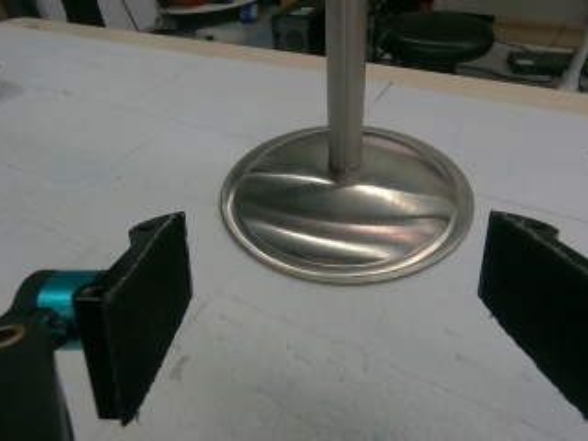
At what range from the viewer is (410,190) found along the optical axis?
0.23m

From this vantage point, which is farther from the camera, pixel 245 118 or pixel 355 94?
pixel 245 118

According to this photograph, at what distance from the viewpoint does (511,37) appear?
6.694 feet

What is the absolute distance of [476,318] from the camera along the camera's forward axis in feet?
0.56

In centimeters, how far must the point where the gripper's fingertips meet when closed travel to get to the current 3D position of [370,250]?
8.8

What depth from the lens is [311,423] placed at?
0.14m

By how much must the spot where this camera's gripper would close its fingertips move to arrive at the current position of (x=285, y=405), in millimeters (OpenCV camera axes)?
(-12, 62, 35)

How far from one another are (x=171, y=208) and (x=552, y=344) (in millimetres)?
204

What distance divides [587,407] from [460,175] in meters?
0.18

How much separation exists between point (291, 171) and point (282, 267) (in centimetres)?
7.5

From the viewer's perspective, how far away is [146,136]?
305mm

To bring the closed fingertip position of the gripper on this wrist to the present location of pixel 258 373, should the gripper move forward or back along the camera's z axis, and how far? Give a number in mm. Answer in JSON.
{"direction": "forward", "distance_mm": 45}

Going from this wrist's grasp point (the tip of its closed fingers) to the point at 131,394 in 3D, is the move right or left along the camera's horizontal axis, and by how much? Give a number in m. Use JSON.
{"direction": "left", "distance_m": 0.038}

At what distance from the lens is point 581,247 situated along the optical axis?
19.8 cm

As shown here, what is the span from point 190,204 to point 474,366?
17.0 centimetres

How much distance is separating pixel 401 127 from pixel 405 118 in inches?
0.59

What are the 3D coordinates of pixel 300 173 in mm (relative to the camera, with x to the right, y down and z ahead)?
(4, -29, 245)

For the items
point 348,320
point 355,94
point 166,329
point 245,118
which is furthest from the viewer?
point 245,118

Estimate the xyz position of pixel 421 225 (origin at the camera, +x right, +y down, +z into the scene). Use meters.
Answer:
(0.066, 0.002, 0.205)

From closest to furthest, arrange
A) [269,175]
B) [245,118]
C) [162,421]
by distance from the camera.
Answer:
[162,421] < [269,175] < [245,118]

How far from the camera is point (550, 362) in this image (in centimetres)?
8.1

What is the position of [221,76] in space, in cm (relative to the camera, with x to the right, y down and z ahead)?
(-7.0, -13.9, 38.4)

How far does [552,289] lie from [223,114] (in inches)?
11.27

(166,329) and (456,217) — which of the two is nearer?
(166,329)

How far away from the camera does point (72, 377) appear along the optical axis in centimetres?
16.0

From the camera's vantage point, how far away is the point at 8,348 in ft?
0.18

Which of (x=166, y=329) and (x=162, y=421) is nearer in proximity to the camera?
(x=166, y=329)
